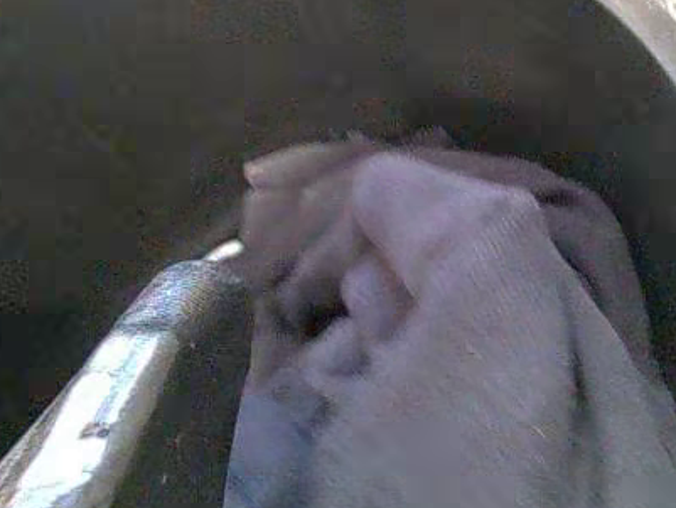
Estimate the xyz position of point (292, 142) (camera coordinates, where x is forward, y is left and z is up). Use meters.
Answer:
(0.324, 0.021, 0.052)

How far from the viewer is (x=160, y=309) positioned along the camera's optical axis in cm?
8.2

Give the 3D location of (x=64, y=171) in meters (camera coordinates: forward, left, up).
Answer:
(0.291, 0.110, 0.034)

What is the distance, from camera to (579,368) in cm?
11.6

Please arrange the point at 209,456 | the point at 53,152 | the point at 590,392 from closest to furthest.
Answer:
1. the point at 209,456
2. the point at 590,392
3. the point at 53,152

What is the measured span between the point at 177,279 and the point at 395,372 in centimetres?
4.7

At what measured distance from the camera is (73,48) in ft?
0.808

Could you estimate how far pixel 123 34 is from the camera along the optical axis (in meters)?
0.249

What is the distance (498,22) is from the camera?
0.200 metres

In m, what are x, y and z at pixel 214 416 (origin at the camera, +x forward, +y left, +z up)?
(0.085, 0.015, -0.019)

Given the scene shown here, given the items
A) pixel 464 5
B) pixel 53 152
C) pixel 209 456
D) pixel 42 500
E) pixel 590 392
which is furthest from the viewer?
pixel 53 152

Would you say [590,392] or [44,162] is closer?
[590,392]

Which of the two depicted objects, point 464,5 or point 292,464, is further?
point 464,5

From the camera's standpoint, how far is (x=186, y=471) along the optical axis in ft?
0.246

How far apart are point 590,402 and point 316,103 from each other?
21.2cm

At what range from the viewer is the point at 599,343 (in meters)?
0.119

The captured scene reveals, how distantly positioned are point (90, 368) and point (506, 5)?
16.2 cm

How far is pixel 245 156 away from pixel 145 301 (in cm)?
25.2

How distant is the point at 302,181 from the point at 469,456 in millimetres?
225

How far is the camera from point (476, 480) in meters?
0.103

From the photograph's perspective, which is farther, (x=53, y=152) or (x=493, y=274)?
(x=53, y=152)

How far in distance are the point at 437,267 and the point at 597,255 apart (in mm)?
61

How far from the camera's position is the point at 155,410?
6.9 centimetres
